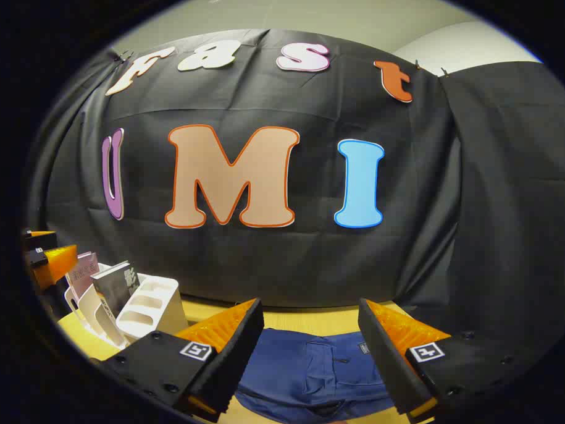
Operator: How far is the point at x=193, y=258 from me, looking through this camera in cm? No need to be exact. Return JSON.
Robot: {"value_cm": 53}
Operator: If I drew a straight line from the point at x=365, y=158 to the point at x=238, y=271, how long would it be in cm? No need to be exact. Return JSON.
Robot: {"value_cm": 55}
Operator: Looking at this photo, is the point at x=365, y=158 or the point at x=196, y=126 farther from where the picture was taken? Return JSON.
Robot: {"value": "point at x=365, y=158"}
